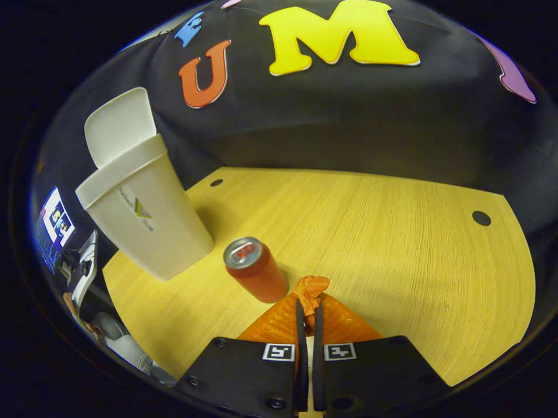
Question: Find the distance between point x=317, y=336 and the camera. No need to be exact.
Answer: About 0.08 m from the camera.

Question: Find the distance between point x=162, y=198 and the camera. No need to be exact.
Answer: About 0.27 m from the camera.

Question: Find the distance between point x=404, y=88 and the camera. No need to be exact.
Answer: About 0.23 m from the camera.

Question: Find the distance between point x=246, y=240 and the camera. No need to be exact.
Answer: About 0.22 m from the camera.

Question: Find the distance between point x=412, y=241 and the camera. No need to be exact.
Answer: About 0.26 m from the camera.

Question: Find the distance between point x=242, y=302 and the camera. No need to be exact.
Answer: About 0.25 m from the camera.

